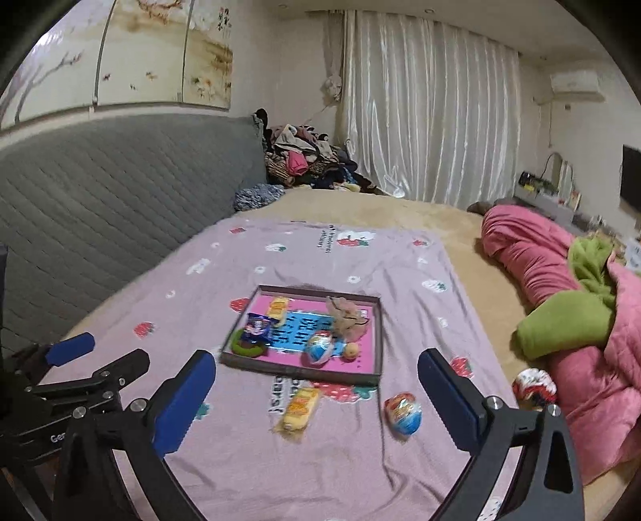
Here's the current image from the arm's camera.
(1) Would you say the point at column 164, row 348 lies more than 10 in from where the camera is?
Solution: Yes.
(2) Is it the point at column 226, row 80 or the point at column 359, row 230 that's farther from the camera?
Solution: point at column 226, row 80
(3) Work out how far the point at column 359, row 230 is from the point at column 335, row 403. I need it in inches.
Solution: 29.8
(4) The point at column 335, row 403 — depth in inches?
Solution: 14.7
(5) What distance separates the point at column 130, row 289 from the point at column 164, row 348 in inches?
Solution: 12.6
(6) From this vantage point, how far off is the point at column 519, row 241 in inches?
Solution: 26.3
(7) Is it the case that the point at column 130, row 289 lies farther from the camera than the point at column 498, row 278?
Solution: No.
